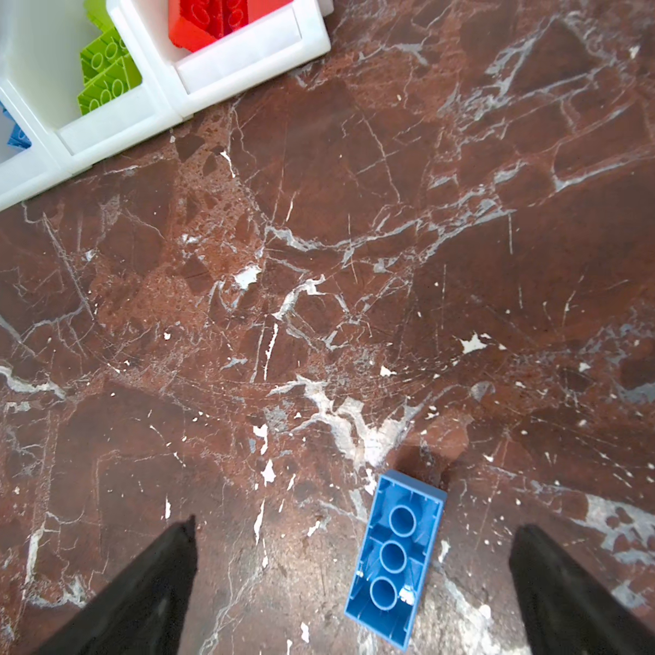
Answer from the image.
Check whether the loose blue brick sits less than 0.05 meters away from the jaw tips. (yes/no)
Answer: no
